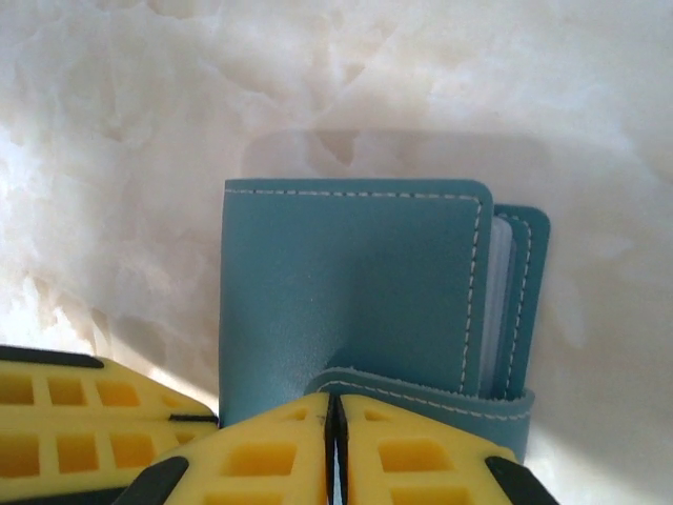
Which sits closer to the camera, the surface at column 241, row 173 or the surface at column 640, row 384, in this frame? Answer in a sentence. The surface at column 640, row 384 is closer to the camera.
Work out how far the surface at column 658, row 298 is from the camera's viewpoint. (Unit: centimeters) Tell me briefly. Approximately 8.5 centimeters.
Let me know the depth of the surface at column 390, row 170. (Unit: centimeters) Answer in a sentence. I'd say 10.5 centimeters.
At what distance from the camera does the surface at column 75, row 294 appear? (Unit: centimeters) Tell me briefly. About 16.2 centimeters from the camera.
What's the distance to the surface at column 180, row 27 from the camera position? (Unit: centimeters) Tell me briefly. 12.7 centimeters from the camera.
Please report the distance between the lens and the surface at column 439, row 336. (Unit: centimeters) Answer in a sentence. The camera is 8.6 centimeters from the surface at column 439, row 336.
